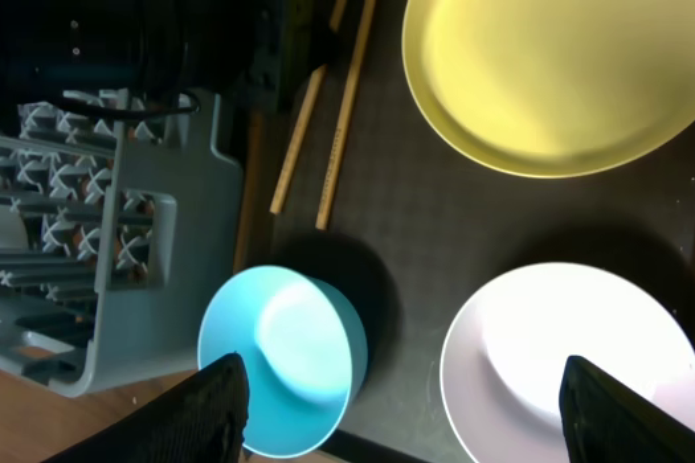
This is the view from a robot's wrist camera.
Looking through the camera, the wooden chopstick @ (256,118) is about 336mm away.
